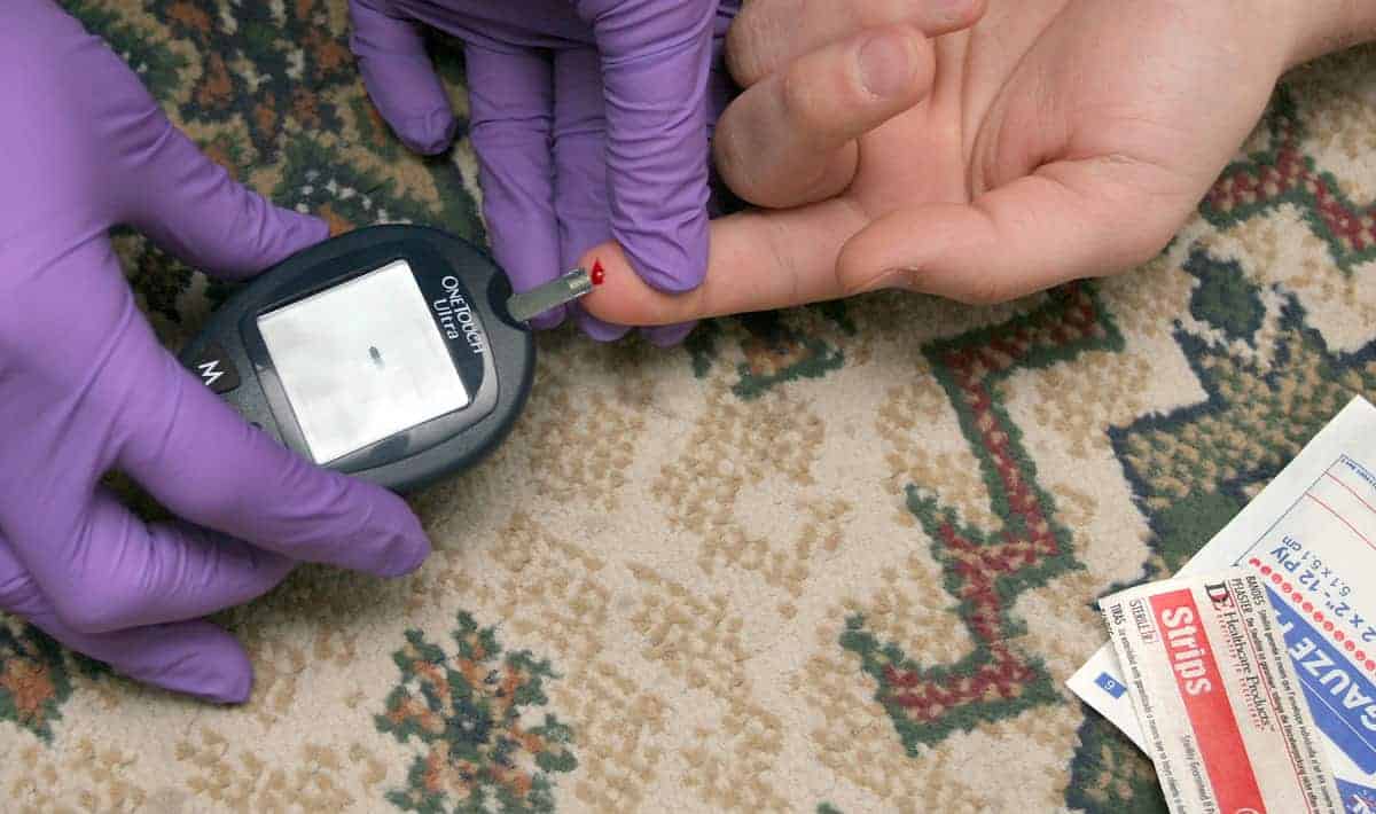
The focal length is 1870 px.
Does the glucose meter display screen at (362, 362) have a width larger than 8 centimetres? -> No
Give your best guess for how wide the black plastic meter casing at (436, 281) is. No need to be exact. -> I'd estimate 6 centimetres.
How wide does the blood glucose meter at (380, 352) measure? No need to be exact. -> Somewhere near 6 centimetres.
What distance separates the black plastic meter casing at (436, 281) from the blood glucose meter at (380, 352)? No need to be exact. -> It's about 2 centimetres.
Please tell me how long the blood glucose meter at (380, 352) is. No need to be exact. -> About 9 centimetres.
